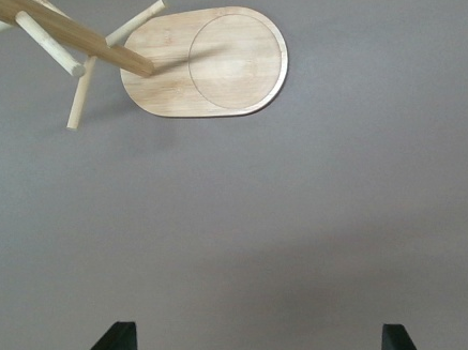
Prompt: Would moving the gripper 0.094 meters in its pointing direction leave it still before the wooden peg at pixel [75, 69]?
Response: Yep.

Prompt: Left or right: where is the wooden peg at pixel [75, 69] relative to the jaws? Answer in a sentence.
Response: Relative to my fingers, the wooden peg at pixel [75, 69] is on my left.

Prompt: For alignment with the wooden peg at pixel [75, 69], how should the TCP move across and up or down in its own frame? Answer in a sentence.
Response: The sideways and vertical offset from the gripper's axis to the wooden peg at pixel [75, 69] is 0.129 meters left and 0.122 meters up.

